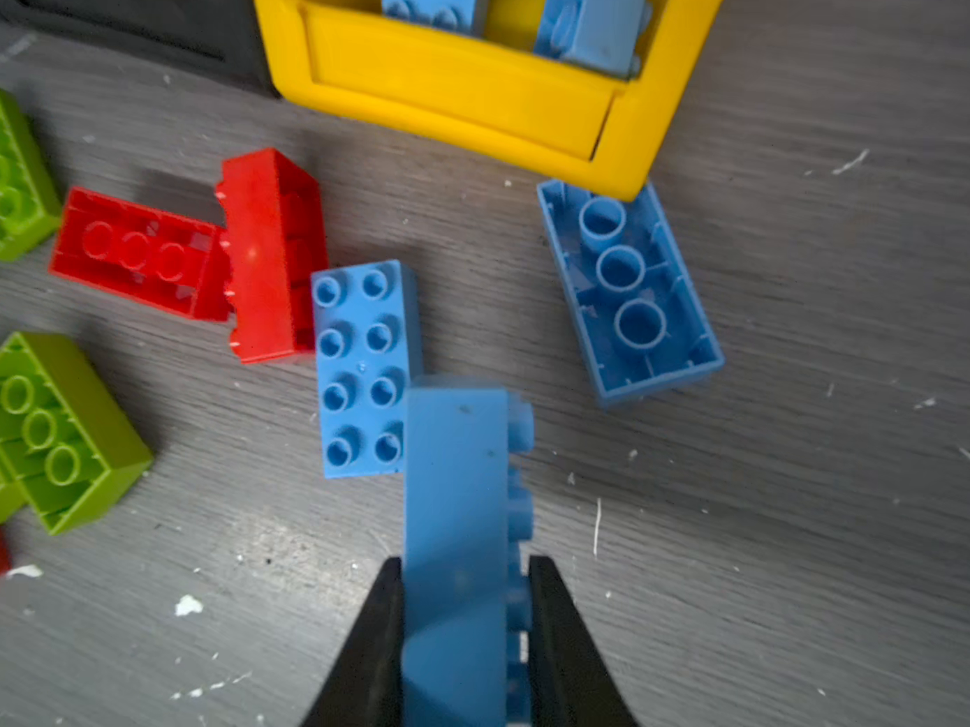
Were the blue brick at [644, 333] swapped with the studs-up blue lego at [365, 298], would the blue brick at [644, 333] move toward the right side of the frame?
No

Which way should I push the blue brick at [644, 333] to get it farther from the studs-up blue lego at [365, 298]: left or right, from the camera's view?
Right

